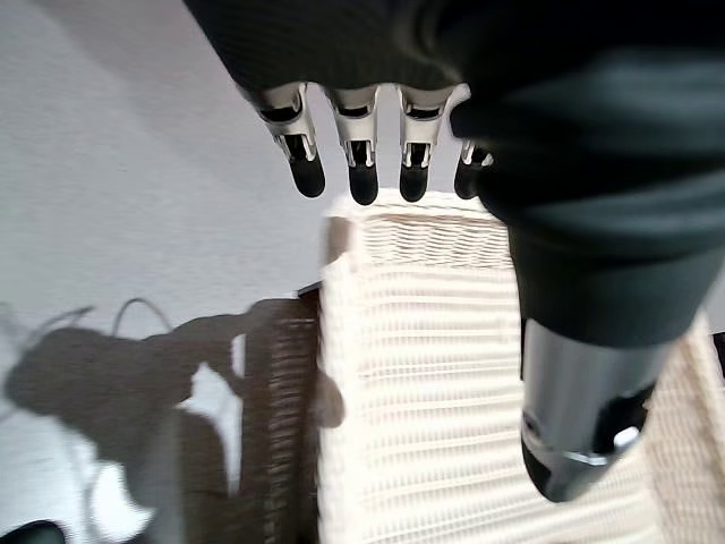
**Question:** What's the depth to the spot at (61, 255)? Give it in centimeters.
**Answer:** 36.7 cm

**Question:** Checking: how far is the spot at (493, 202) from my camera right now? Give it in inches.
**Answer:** 2.6 in

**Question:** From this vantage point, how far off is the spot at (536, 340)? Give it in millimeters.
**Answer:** 80 mm

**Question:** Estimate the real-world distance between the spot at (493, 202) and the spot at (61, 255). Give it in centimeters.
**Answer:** 45.5 cm

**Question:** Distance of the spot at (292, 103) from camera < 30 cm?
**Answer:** yes

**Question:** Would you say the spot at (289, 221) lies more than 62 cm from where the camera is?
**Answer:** no

